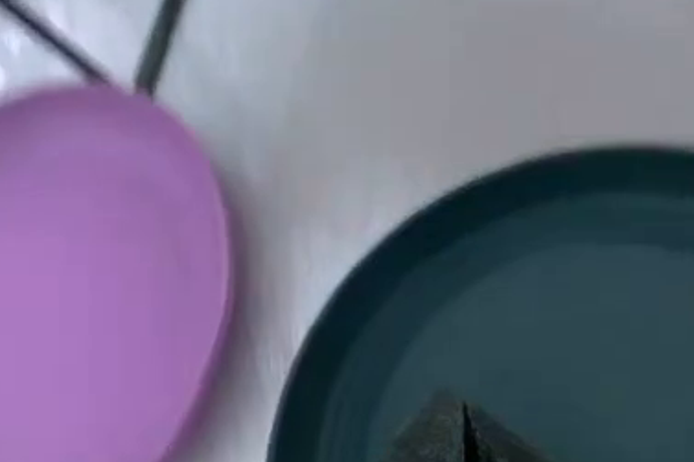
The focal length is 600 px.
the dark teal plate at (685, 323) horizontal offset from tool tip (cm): 7.5 to the right
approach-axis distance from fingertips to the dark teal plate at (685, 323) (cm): 6.8
